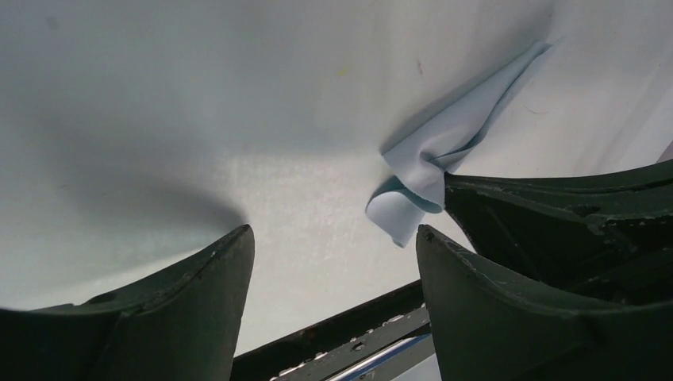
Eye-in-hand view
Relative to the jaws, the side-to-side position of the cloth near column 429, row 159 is 5 cm to the right.
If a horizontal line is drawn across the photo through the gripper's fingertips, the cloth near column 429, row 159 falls above it.
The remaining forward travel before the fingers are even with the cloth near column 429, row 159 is 6 cm.
